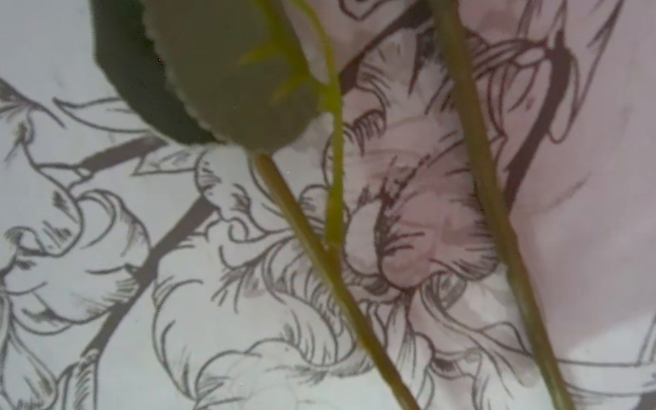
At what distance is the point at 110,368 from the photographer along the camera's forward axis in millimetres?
125

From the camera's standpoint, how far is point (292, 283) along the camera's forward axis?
110 millimetres

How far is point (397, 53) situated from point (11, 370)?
11.3 centimetres

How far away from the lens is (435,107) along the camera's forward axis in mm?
93

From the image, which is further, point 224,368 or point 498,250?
point 224,368

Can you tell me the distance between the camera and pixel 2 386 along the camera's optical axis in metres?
0.133

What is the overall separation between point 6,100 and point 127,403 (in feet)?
0.221

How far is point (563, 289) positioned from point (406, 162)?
4.1cm

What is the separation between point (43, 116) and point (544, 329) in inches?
4.37

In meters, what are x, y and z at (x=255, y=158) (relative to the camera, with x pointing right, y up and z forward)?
(-0.013, 0.009, 0.102)

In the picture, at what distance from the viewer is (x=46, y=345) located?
5.00 inches

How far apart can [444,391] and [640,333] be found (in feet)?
0.145

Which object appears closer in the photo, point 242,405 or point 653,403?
point 653,403

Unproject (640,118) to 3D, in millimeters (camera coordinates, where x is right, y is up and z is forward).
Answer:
(60, 16, 85)

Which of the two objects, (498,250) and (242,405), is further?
(242,405)

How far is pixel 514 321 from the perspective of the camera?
101 mm

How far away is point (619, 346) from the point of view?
97mm

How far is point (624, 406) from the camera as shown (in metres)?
0.100

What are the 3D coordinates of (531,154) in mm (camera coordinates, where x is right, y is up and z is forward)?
(40, 9, 91)

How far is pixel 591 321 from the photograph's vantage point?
0.319 feet

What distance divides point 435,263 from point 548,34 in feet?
0.156
